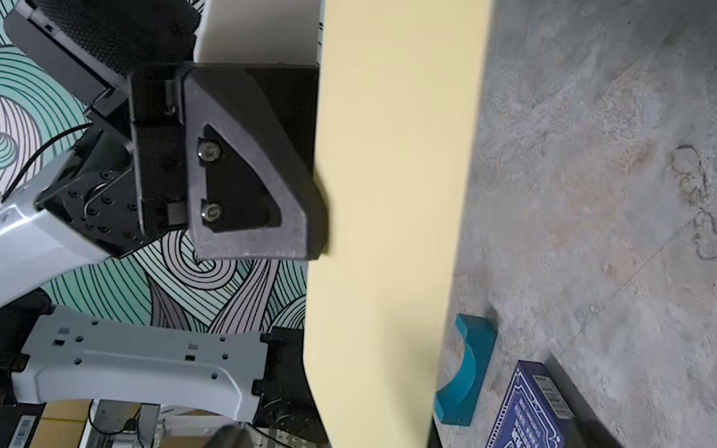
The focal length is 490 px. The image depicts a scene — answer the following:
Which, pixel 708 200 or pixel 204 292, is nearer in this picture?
pixel 708 200

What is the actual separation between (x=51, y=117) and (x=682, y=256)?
0.75 metres

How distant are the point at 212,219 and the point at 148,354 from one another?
34.0 cm

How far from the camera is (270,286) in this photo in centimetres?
84.2

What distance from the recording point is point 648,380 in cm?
22.6

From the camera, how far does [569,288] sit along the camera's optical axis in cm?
29.3

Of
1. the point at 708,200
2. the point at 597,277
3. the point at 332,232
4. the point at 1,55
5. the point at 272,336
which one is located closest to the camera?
the point at 332,232

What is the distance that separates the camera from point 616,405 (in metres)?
0.24

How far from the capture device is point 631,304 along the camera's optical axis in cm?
24.3

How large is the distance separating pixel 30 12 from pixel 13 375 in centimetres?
30.6

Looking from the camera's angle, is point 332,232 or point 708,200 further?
point 708,200

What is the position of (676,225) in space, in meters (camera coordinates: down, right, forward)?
(0.000, 0.152, 0.222)

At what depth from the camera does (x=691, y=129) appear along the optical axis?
21.9 centimetres

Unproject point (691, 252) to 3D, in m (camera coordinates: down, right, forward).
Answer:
(0.012, 0.152, 0.212)

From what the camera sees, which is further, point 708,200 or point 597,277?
point 597,277

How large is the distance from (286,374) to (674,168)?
39.6cm

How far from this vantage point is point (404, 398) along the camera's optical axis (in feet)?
0.37

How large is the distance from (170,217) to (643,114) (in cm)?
24.3

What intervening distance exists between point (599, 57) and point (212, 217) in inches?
10.12

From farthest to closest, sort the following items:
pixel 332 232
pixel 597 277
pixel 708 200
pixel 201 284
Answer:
1. pixel 201 284
2. pixel 597 277
3. pixel 708 200
4. pixel 332 232

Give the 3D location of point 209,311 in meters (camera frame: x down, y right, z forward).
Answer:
(0.130, -0.241, 0.848)

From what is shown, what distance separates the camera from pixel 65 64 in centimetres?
24.8

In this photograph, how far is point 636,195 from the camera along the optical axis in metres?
0.25
